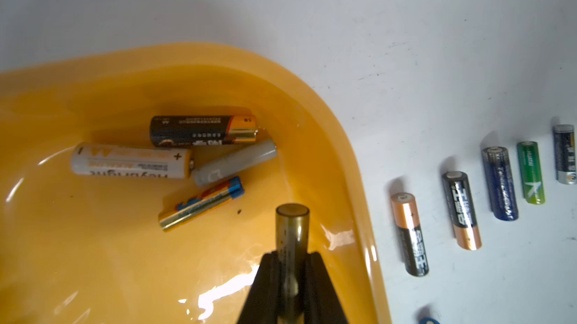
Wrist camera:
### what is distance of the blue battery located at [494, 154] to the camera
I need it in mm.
about 158 mm

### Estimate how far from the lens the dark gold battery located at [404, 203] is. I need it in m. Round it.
about 0.14 m

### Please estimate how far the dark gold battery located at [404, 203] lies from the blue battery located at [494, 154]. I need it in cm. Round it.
about 7 cm

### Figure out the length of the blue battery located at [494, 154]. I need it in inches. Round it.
about 2 in

